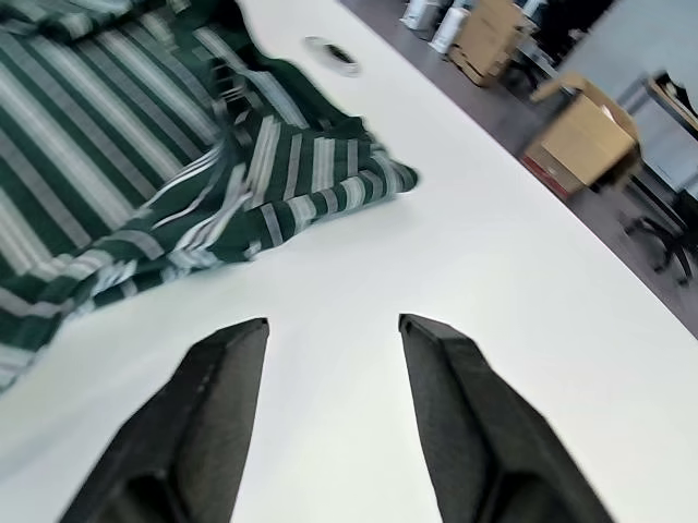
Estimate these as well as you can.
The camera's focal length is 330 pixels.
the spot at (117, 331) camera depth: 14.4 cm.
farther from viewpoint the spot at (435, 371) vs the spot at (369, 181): The spot at (369, 181).
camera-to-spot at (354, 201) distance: 24.0 cm.
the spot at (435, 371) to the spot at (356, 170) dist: 21.8 cm.
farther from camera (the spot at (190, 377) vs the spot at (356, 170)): The spot at (356, 170).
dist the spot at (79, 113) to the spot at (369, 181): 18.8 cm.
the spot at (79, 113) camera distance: 19.8 cm.
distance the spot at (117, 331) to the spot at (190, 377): 10.4 cm.
